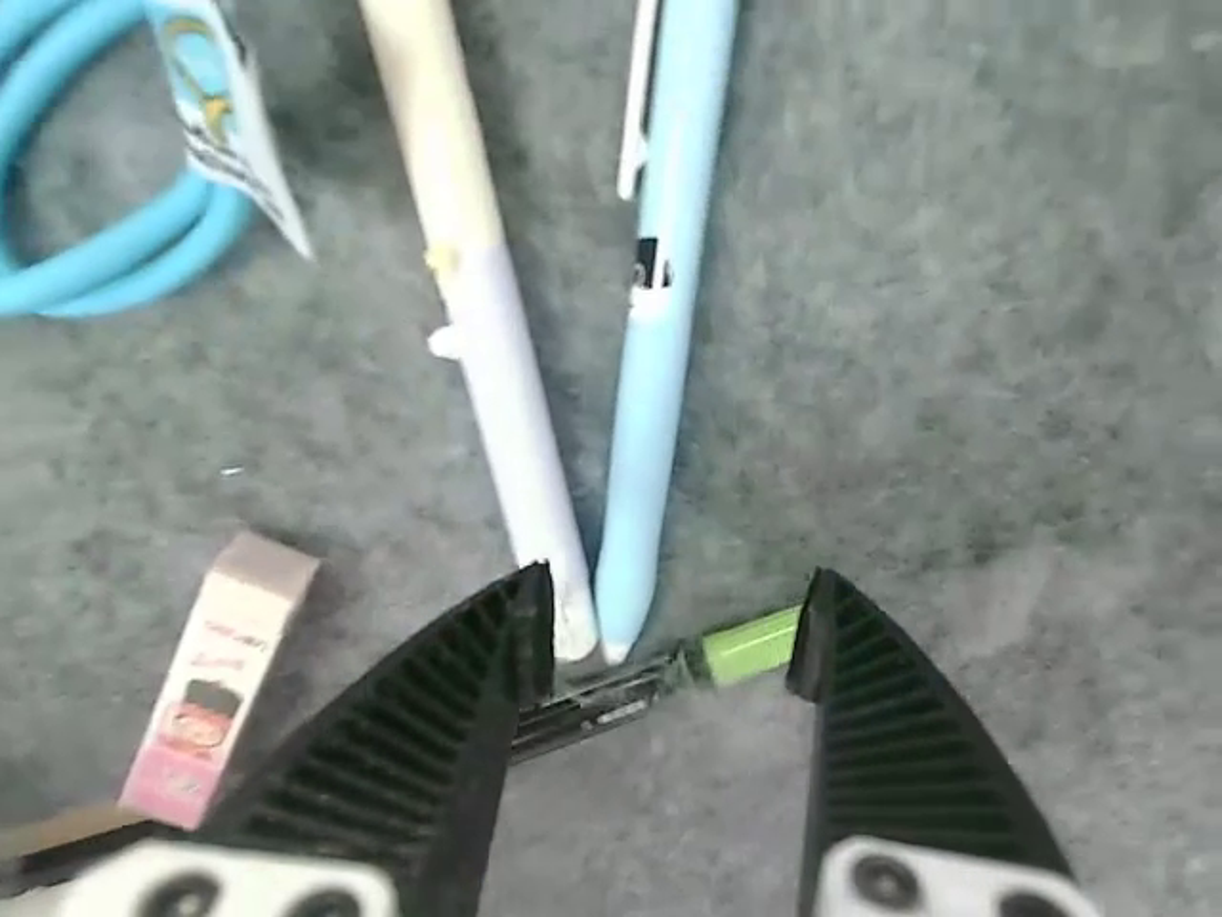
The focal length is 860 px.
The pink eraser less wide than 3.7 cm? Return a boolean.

true

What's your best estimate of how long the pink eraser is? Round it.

6 cm

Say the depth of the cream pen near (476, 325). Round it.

14 cm

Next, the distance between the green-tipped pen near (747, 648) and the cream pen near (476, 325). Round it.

8 cm

